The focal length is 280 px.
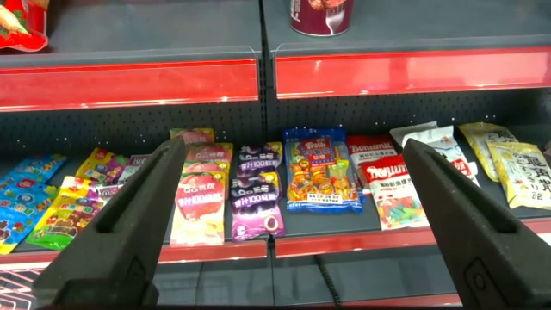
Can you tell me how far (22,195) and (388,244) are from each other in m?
0.833

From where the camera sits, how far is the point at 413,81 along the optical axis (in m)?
0.279

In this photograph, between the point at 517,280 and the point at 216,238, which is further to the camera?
the point at 216,238

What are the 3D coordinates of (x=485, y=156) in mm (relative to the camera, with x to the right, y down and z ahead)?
(525, -12, 709)

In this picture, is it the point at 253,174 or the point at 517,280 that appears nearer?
the point at 517,280

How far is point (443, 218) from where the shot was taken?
104mm

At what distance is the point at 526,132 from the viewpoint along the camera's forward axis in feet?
2.580

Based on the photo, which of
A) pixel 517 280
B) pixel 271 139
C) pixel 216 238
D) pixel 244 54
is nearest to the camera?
pixel 517 280

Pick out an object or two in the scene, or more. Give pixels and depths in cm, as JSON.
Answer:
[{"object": "candy packets", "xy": [314, 176], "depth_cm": 64.0}]

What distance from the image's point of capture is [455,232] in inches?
3.84

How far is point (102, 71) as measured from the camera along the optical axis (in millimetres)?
263

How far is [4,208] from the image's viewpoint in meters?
0.616

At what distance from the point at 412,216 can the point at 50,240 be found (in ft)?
2.472

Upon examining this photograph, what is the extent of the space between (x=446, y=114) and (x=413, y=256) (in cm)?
49.8

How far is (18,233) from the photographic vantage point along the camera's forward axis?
587 mm

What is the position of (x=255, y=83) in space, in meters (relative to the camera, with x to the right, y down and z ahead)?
(-0.021, -0.074, 0.272)

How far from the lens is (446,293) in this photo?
905mm

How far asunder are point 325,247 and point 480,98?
57.8cm
